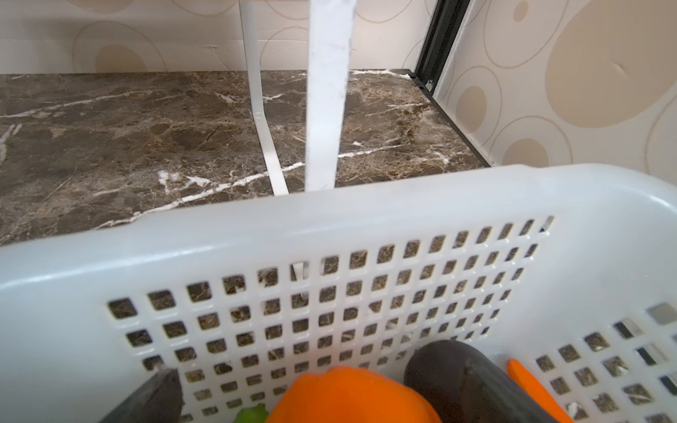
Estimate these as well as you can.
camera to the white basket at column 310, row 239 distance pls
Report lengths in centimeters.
Roughly 8.8 cm.
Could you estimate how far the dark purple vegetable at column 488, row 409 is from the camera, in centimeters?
8.0 cm.
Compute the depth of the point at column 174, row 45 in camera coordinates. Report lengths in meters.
Roughly 0.359 m from the viewpoint.
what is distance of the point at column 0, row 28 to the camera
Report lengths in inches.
Depth: 11.7 in.
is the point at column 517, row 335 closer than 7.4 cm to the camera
no
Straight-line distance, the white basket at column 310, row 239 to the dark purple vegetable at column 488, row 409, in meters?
It comes to 0.065 m.
